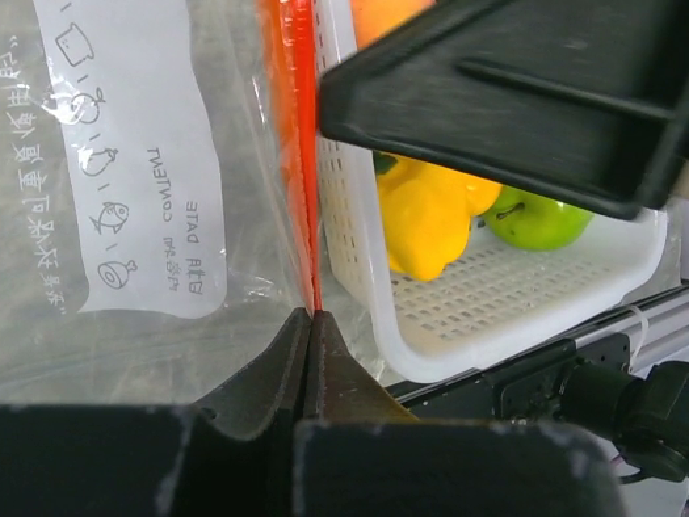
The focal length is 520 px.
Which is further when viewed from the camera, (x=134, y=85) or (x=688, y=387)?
(x=688, y=387)

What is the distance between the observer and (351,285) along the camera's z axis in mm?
306

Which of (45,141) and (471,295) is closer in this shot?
(45,141)

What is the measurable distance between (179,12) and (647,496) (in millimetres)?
709

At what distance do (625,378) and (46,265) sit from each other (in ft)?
1.472

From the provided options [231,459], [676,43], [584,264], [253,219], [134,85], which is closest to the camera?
[231,459]

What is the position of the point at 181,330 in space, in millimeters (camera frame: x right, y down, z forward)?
(-95, 42, 297)

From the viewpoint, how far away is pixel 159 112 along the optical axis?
0.918 feet

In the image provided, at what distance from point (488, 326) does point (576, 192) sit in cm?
18.8

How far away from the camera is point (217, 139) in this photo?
29.9 cm

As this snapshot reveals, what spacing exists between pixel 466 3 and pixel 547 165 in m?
0.043

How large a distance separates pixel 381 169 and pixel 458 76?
0.581 feet

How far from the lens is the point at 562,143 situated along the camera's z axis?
4.87 inches

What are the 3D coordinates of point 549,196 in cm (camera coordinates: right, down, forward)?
(4.9, -1.5, 12.3)

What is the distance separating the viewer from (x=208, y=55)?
0.956ft

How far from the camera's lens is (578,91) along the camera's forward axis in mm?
116

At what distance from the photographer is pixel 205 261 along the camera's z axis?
0.988 feet

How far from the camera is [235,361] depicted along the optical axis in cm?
31.7

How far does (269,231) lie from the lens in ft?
1.056

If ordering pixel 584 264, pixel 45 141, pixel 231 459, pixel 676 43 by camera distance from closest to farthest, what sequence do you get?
pixel 231 459
pixel 676 43
pixel 45 141
pixel 584 264

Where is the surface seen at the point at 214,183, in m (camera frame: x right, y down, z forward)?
(-0.076, -0.044, 0.300)

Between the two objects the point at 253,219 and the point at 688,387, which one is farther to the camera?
the point at 688,387

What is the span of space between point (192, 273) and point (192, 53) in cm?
12.5
